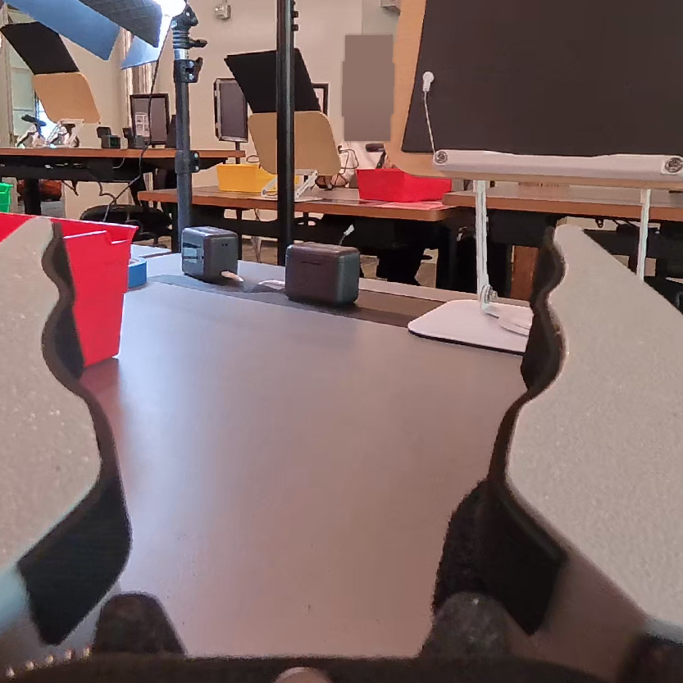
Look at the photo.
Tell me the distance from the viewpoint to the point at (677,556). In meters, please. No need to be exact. 0.07m
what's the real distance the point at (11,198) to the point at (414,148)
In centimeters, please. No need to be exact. 58cm
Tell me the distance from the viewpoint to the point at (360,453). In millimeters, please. 378mm
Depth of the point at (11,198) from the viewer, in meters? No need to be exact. 0.87m
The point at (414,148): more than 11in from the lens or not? yep
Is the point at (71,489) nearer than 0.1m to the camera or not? yep
